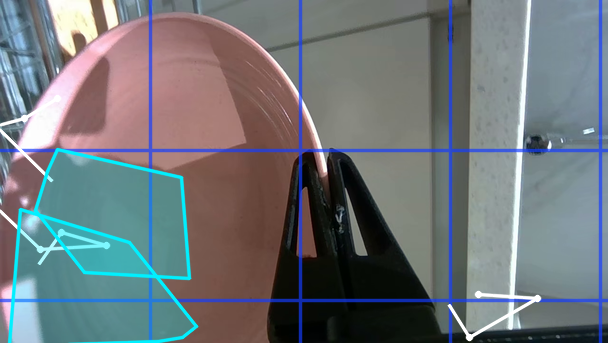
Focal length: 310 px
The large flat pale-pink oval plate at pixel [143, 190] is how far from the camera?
7.4 in
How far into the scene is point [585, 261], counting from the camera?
30.2 in
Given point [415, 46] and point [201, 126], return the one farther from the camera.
point [415, 46]
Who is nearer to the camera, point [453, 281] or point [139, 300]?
point [139, 300]
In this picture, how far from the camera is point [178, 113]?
7.0 in
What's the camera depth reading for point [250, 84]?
6.1 in
